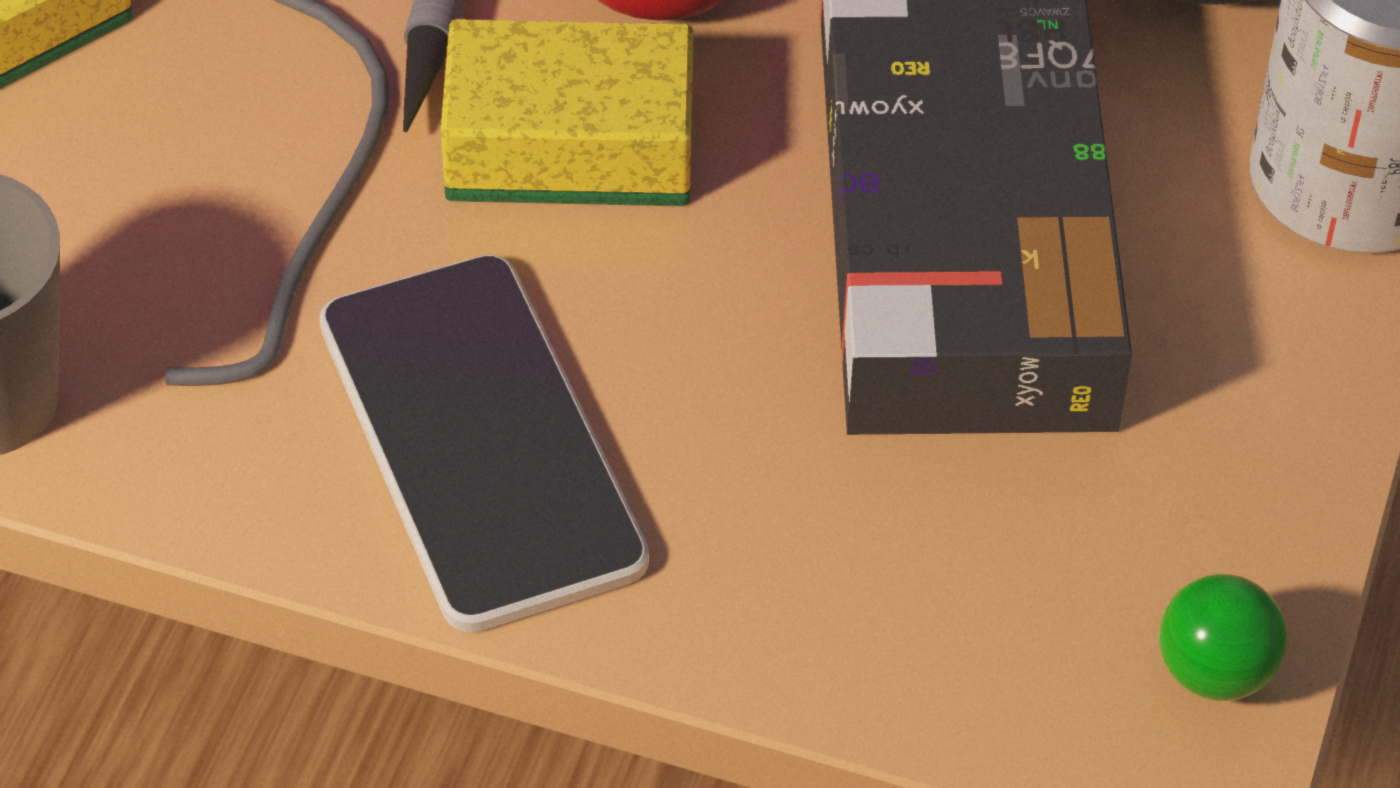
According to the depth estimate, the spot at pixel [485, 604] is 1.1 metres from the camera.
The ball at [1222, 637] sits 1.1 metres from the camera.
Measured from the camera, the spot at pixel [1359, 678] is 1.9 metres away.
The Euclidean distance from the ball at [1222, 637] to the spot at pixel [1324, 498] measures 0.1 metres.
